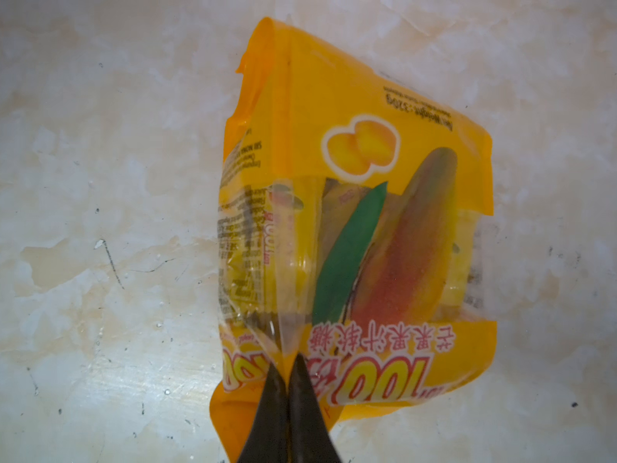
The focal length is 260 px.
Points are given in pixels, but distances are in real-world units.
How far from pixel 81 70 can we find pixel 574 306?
0.394m

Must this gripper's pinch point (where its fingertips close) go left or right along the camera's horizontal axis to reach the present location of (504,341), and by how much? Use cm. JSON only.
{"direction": "right", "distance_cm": 14.7}

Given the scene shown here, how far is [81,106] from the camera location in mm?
167

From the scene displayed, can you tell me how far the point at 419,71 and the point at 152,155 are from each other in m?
0.211

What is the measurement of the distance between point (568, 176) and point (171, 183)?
0.300m

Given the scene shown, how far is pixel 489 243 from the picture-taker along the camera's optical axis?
0.204 metres

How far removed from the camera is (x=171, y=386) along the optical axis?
165 mm

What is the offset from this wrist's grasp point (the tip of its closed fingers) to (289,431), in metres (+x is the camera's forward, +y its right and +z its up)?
(-0.029, 0.004, -0.001)

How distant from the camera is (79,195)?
164 mm

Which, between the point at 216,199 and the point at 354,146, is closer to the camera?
the point at 354,146

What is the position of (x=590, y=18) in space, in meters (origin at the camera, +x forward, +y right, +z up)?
(0.233, 0.236, 0.168)

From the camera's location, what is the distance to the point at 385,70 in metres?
0.203

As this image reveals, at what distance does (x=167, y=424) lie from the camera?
0.163 meters

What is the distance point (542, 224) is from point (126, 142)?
1.023 ft

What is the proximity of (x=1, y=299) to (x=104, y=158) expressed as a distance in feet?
0.347

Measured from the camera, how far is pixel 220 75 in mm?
184

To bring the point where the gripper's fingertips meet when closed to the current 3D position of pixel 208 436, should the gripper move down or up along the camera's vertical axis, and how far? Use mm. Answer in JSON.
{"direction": "down", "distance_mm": 76}

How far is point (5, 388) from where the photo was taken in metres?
0.150

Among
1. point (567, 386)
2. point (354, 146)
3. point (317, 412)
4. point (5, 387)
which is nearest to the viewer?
point (317, 412)

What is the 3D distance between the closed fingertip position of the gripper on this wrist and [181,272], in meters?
0.109

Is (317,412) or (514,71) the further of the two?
(514,71)

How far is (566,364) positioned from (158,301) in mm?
289

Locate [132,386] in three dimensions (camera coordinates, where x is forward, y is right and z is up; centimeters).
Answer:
(16.1, -11.3, -9.3)

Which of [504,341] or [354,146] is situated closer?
[354,146]

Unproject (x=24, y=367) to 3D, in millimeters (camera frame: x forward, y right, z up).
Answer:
(152, -179, -81)

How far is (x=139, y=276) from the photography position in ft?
0.546

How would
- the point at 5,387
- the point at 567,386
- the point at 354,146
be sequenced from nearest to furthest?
the point at 354,146, the point at 5,387, the point at 567,386
